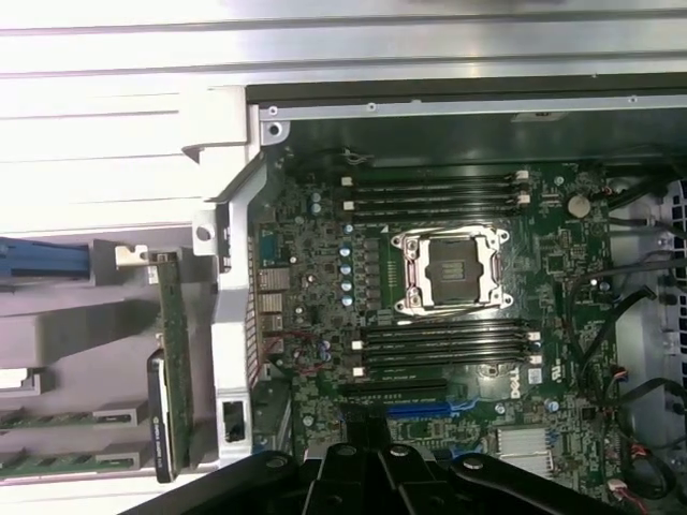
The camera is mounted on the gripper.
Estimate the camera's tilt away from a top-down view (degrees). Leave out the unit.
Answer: 4
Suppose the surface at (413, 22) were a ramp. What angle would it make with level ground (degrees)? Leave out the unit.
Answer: 0
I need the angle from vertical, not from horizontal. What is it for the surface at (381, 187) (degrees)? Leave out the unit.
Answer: 79
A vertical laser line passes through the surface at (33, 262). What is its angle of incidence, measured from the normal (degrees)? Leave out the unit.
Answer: 89
